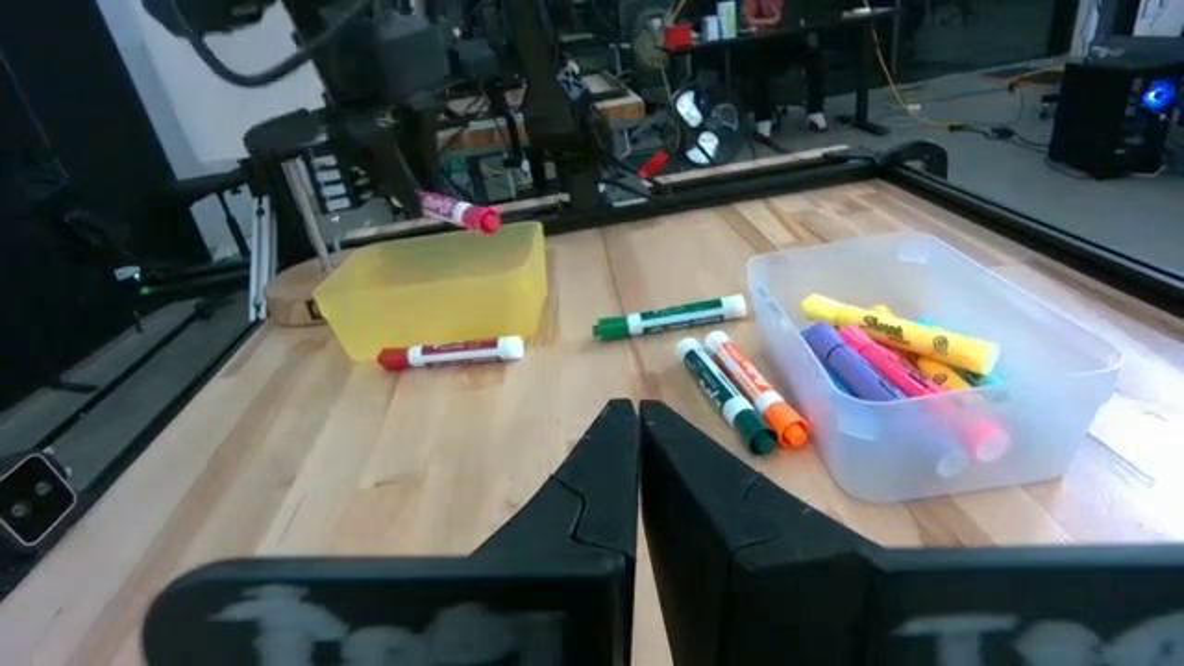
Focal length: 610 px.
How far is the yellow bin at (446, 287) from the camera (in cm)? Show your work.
True size: about 18.6 cm
Edge pixels: (319, 310), (544, 275)
Size in pixels = sqrt((544 - 319)^2 + (310 - 275)^2) = 228 px
Depth = focal length * true size / size in pixels = 610 * 18.6 / 228 = 49.8 cm
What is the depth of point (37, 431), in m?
2.309
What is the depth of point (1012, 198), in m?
2.824
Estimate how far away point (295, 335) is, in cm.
60.1
